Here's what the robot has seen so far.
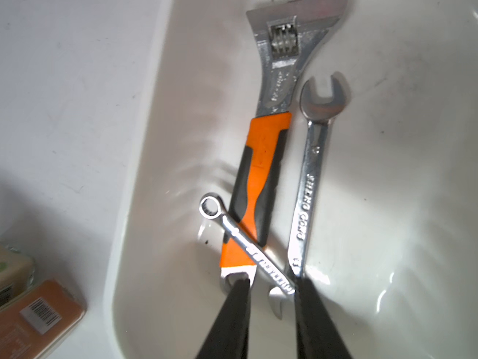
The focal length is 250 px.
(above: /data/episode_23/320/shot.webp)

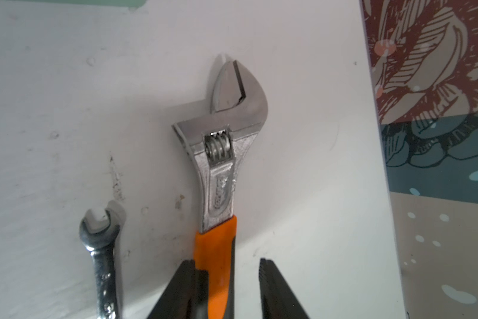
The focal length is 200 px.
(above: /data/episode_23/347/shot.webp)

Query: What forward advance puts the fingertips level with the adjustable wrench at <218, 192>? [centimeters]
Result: 1.9
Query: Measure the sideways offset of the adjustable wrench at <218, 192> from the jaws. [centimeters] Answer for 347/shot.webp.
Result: left by 0.4
